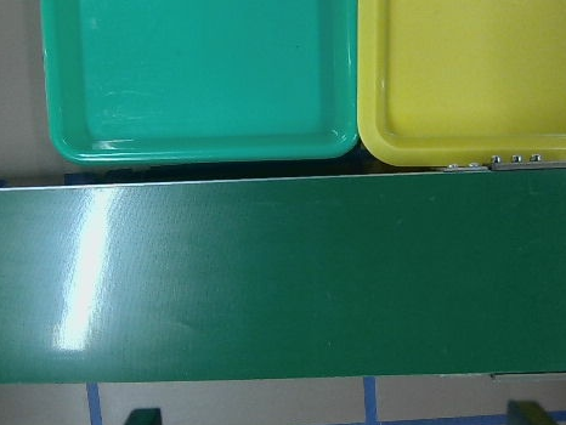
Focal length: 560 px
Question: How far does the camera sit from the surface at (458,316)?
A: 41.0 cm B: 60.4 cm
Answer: A

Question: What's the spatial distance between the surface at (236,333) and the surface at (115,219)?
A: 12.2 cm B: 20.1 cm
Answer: A

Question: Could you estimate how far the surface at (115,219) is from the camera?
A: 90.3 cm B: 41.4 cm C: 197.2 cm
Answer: B

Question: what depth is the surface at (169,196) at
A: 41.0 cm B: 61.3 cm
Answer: A

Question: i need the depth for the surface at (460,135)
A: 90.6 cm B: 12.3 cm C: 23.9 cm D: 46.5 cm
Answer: D

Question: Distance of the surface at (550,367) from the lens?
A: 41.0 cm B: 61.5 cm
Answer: A

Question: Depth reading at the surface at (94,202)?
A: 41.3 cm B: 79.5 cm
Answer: A

